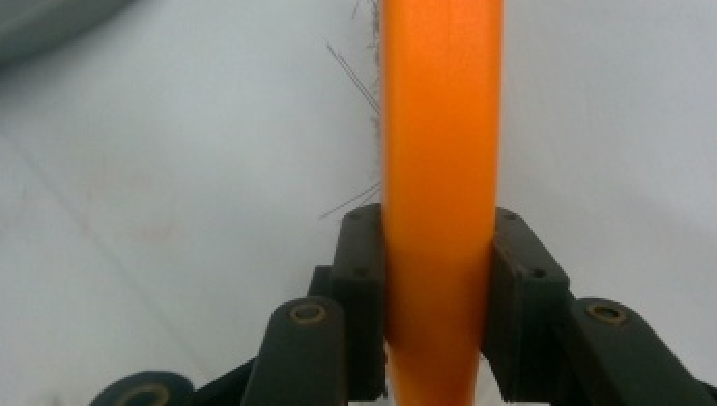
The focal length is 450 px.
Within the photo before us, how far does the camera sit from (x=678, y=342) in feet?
0.43

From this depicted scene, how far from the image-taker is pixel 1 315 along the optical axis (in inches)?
7.77

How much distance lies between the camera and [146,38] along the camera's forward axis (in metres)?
0.22

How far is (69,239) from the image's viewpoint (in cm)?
19.9

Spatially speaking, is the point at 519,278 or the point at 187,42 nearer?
the point at 519,278

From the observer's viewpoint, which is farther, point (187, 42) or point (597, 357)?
point (187, 42)

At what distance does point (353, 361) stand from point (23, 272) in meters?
0.19

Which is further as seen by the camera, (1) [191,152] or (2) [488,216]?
(1) [191,152]

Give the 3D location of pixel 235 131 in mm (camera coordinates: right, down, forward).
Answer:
(-51, -30, 192)

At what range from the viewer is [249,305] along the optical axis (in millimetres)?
171

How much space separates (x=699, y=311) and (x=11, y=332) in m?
0.26

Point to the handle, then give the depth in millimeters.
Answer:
[442,166], 84 millimeters

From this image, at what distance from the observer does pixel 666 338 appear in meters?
0.13

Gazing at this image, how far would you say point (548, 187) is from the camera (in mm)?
153

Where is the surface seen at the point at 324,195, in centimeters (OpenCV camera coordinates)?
(-1.3, -0.3, 17.4)

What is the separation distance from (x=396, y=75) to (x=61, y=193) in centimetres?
18.6

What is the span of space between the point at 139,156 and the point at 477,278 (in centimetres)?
16.7

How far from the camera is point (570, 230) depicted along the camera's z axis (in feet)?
0.48
